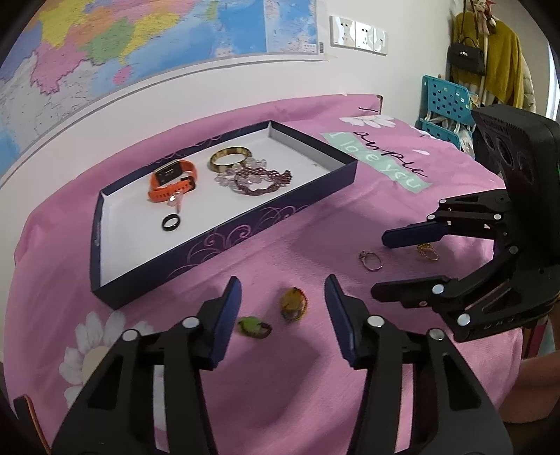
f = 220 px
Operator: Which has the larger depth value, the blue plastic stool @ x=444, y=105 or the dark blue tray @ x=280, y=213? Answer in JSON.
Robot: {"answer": "blue plastic stool"}
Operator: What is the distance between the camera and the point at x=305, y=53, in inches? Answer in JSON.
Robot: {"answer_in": 14.5}
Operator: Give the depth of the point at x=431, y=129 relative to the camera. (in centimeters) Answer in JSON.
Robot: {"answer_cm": 73.1}
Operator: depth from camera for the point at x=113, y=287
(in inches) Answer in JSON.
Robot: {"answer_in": 5.0}
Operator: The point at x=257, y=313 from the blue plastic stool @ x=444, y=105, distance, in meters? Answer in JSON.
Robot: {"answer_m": 1.032}
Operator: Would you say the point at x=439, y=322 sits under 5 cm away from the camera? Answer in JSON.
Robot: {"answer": false}
